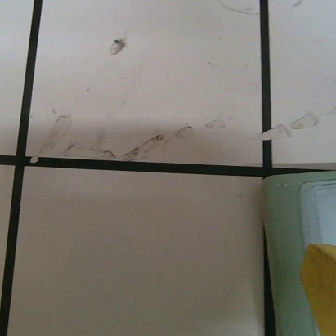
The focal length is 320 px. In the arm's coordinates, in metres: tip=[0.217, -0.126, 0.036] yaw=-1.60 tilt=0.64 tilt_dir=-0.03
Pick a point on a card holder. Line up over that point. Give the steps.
Card holder: at (283, 246)
Where the gripper would land: (142, 245)
Gap right in the picture ≈ 0.054 m
Gap up in the picture ≈ 0.000 m
Picture right, in the arm's axes = (cos(yaw), sin(yaw)) = (cos(-1.60), sin(-1.60)) = (-0.029, -1.000)
Picture up, in the arm's axes = (-sin(yaw), cos(yaw)) = (1.000, -0.029)
Move = gap right * picture right + gap up * picture up = 0.054 * (-0.029, -1.000) + 0.000 * (1.000, -0.029) = (-0.002, -0.054) m
Goal = tip + move = (0.217, -0.126) + (-0.002, -0.054) = (0.215, -0.180) m
Length of the move = sqrt((-0.002)^2 + (-0.054)^2) = 0.054 m
Lined up before moving (within 0.02 m)? 0.054 >= 0.02, so no
